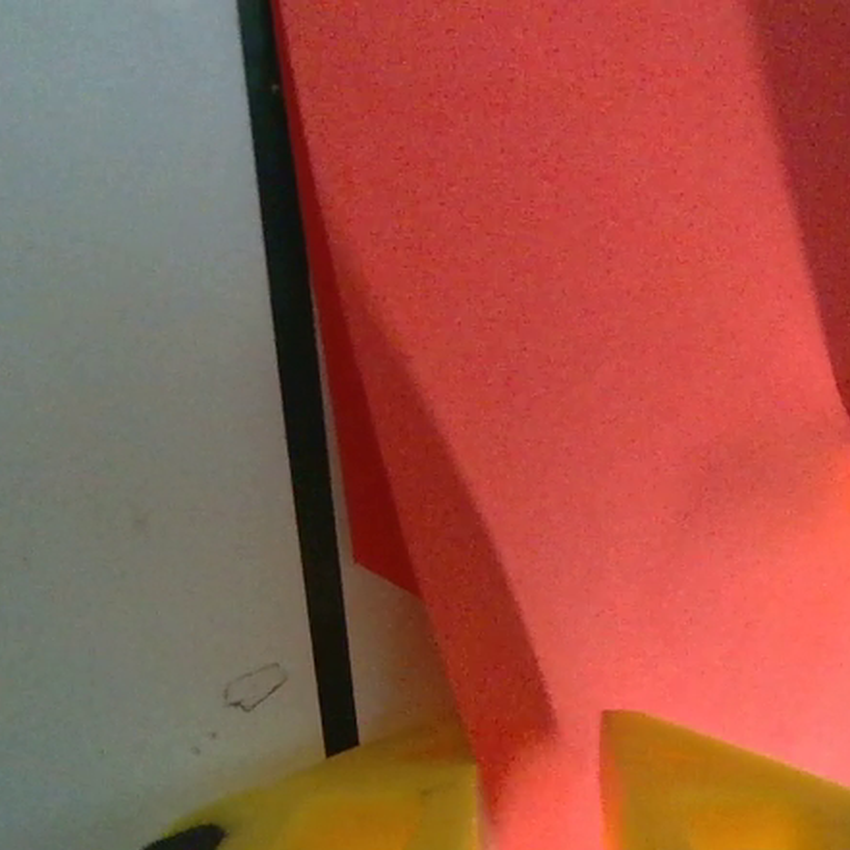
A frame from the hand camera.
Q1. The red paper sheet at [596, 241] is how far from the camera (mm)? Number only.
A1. 87

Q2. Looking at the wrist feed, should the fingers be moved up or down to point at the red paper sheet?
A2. up

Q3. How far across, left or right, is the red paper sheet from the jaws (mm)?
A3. right 6

